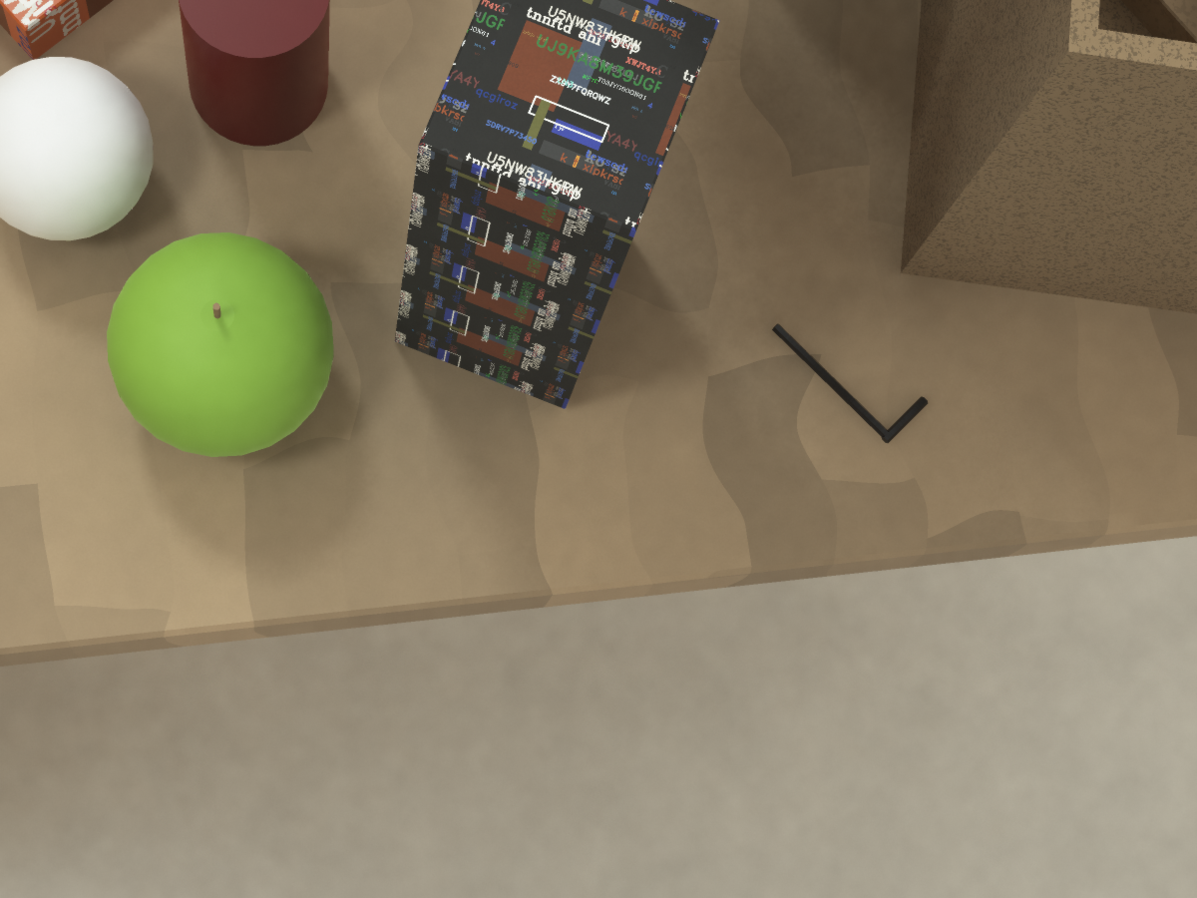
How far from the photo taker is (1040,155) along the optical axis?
2.720 feet

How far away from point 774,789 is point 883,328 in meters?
0.915

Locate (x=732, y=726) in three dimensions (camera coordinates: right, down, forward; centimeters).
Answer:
(10.0, 20.6, 182.5)

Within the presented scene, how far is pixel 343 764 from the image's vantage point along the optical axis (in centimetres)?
178.6

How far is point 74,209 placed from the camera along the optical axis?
2.877 ft

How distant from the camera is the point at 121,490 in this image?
904 millimetres

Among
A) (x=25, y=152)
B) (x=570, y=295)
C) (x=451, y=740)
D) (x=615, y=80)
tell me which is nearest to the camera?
(x=615, y=80)

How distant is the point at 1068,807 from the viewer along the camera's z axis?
6.037 ft

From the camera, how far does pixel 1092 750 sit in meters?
1.853

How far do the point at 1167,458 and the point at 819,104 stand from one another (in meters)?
0.195

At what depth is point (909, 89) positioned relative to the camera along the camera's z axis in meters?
0.979

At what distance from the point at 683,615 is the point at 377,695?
236mm

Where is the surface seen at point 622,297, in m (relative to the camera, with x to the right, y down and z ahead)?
(0.009, -0.058, 0.944)

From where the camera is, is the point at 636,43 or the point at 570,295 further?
the point at 570,295

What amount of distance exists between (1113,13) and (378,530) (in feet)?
1.199

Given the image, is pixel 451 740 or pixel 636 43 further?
pixel 451 740

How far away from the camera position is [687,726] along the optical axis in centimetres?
182.2
